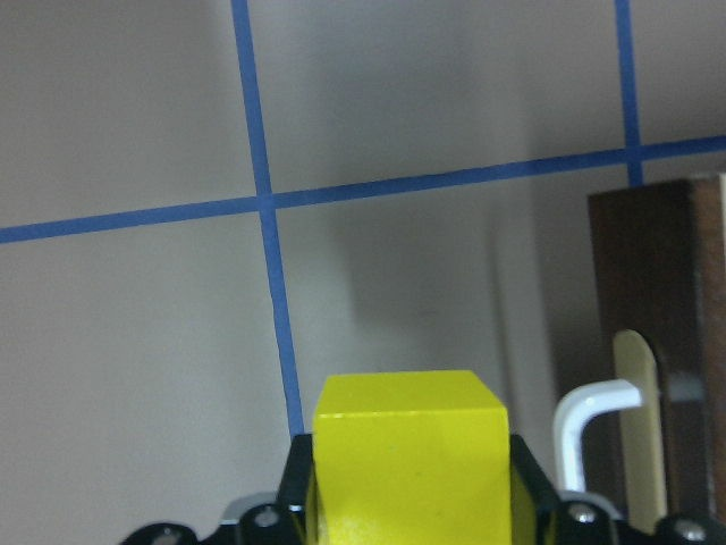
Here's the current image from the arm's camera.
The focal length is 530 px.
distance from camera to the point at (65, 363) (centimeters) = 35.7
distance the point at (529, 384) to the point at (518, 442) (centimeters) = 23.3
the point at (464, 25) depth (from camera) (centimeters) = 33.6
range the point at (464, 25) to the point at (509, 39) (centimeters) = 3.0
